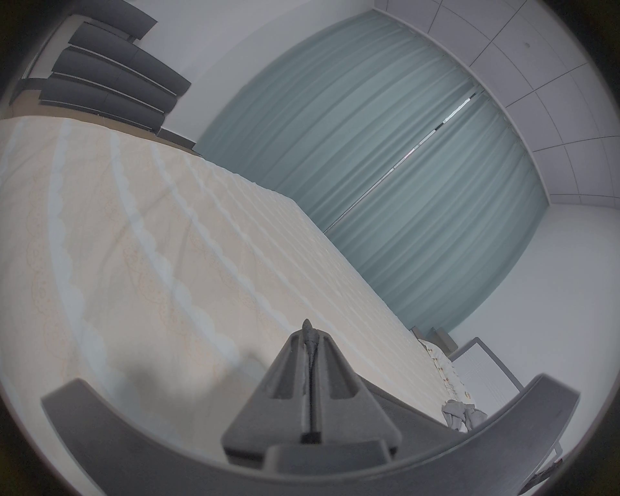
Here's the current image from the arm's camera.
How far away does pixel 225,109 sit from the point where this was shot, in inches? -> Close to 52.5 inches.
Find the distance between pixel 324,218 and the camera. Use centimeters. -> That's 132.7 centimeters.
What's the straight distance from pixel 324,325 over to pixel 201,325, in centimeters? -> About 18.5 centimeters.
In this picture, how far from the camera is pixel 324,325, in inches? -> It's roughly 9.7 inches from the lens.
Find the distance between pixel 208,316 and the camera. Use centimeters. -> Roughly 11.6 centimeters.
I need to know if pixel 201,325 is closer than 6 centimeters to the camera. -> no
